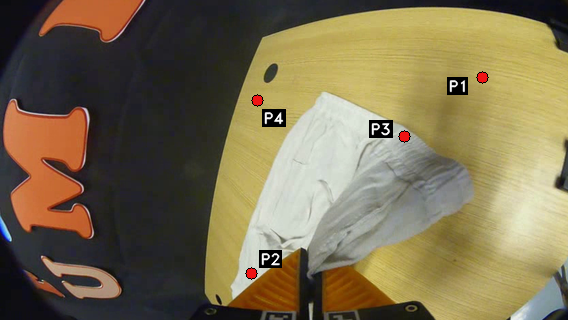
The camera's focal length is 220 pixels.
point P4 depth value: 55.0 cm
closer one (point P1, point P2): point P1
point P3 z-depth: 23.1 cm
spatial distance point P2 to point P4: 49.1 cm
